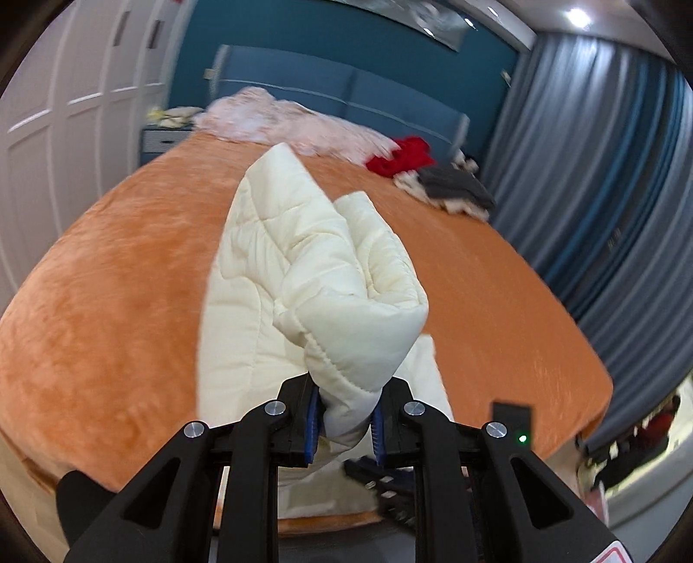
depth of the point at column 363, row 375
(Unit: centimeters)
Looks like 8.3 cm.
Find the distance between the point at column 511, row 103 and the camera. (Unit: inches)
Its depth is about 63.7 in.
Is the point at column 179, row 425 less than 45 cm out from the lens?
yes
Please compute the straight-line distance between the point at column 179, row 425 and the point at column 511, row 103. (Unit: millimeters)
Best guess: 2832 mm.
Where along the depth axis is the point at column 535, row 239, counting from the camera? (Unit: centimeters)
It's about 149.4 cm away.
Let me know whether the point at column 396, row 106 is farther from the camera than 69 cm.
yes
